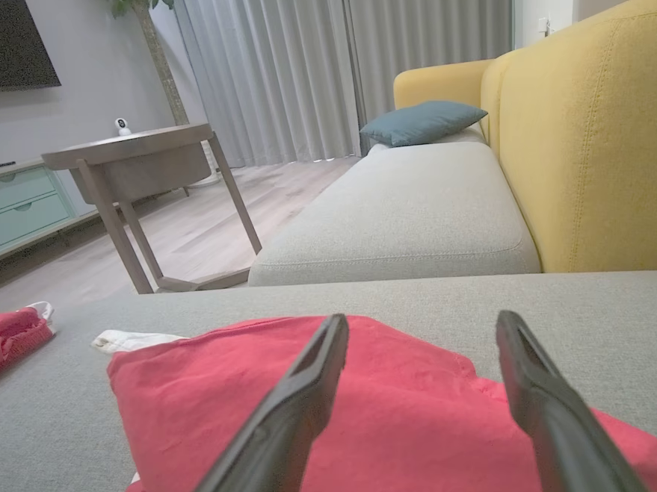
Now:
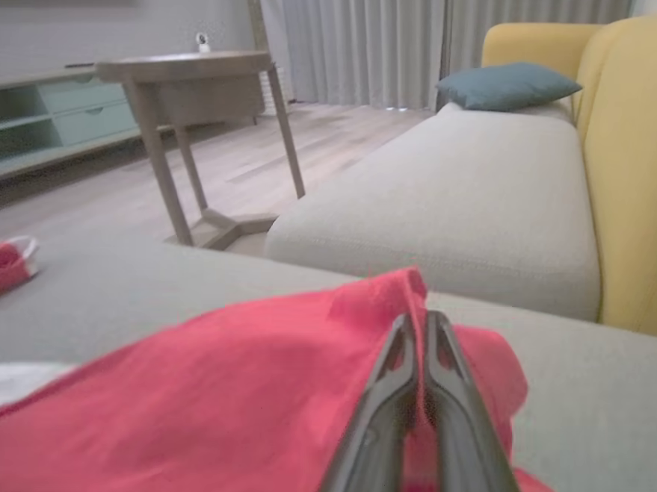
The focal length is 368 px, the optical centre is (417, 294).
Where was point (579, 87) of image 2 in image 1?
[485, 113]
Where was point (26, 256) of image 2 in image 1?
[46, 318]
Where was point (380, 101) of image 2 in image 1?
[306, 155]
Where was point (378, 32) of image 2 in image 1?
[293, 94]
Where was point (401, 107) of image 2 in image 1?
[328, 157]
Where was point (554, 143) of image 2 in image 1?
[474, 159]
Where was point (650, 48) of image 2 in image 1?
[531, 71]
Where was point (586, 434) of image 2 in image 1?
[547, 324]
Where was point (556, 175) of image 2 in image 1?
[483, 182]
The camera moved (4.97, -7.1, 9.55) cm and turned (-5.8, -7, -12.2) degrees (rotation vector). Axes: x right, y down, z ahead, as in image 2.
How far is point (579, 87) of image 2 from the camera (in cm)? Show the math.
In image 1: (485, 113)
Lens distortion: small
With the camera's turn undone = (485, 113) rotated by (5.8, 7, 12.2) degrees = (583, 82)
Parallax in y = 82 - 87 = -5 px, too small to triangulate
Depth by eye: about 144.4 cm
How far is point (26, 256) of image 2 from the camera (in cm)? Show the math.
In image 1: (46, 318)
Lens distortion: too large to triangulate
Depth by eye: about 41.9 cm
